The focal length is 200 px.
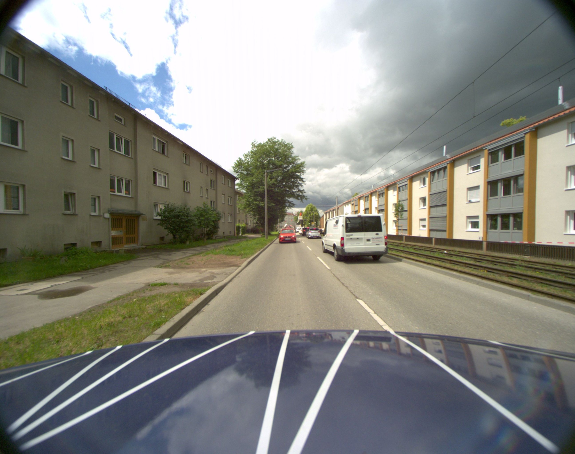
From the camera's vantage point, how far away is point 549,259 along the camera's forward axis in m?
8.59

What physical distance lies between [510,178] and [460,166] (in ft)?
17.8

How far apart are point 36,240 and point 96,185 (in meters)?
3.77

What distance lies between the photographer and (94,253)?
35.9ft

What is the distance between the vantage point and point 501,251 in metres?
10.6

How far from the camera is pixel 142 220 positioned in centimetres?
1409

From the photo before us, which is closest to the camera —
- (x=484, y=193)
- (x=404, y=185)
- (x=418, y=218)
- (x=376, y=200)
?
(x=484, y=193)

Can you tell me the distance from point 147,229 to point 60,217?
5.11 m

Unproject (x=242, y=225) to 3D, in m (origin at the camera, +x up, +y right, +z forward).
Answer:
(0.64, -8.66, 37.80)

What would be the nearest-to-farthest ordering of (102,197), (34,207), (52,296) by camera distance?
1. (52,296)
2. (34,207)
3. (102,197)

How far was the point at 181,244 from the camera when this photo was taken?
53.9 ft

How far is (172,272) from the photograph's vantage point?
24.6 ft

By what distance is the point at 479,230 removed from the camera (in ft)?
57.8

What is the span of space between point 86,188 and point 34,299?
26.5 ft

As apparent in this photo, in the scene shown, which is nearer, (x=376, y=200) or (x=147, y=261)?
(x=147, y=261)

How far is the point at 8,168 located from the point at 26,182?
663 millimetres

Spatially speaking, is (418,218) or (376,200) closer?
(418,218)

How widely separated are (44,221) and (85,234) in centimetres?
177

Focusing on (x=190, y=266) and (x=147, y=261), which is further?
(x=147, y=261)

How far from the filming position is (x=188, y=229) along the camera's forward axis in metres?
14.8

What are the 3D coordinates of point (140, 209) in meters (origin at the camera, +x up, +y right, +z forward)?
(1.34, -10.18, 13.90)

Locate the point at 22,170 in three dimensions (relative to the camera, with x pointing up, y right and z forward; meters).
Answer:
(2.39, -10.78, 8.19)

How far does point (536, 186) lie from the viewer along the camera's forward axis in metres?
13.5
